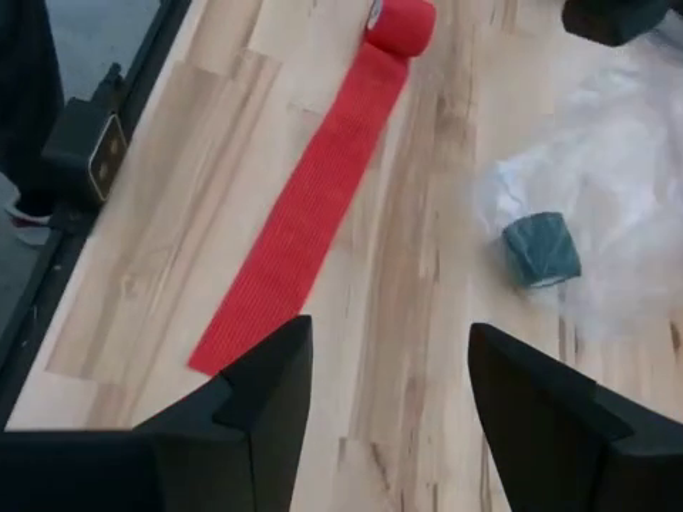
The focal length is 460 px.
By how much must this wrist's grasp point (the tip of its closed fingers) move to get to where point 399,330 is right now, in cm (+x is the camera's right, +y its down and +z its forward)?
(3.0, 3.6, 22.9)

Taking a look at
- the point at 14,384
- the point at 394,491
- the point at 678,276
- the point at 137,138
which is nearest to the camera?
the point at 14,384

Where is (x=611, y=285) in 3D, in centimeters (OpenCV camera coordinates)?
(25.1, 2.7, 42.0)

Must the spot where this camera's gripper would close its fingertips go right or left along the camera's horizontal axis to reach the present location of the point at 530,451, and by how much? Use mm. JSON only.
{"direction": "right", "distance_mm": 19}

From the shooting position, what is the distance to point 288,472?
8.1cm

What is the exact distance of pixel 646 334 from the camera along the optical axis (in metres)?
0.413

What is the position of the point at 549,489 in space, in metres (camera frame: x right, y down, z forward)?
(0.032, 0.036, 0.070)

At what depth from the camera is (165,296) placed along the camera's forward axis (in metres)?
0.295

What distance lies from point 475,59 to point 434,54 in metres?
0.049

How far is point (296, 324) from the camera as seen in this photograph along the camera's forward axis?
0.099m

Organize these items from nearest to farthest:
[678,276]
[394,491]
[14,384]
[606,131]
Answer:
[14,384], [394,491], [678,276], [606,131]

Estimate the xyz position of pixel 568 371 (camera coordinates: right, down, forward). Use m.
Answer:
(0.038, 0.019, 0.075)

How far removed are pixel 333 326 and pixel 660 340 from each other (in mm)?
317

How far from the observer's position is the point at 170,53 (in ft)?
1.174

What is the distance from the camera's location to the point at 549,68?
50.2 centimetres

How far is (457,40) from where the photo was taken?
46.9 centimetres

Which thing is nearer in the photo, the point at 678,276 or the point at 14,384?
the point at 14,384

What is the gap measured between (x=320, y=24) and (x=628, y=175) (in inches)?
13.95

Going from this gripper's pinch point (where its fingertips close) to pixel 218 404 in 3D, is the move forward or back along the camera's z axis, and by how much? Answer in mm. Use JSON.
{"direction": "back", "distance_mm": 45}

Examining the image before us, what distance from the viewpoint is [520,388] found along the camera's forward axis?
3.08 inches

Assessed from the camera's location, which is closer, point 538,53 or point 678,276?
point 678,276

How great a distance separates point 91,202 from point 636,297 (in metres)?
0.461

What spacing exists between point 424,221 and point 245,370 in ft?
1.044

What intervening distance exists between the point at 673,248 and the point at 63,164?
54.3 centimetres

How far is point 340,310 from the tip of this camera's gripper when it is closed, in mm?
221

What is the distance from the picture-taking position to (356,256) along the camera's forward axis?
348 mm

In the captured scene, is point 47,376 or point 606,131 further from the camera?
point 606,131
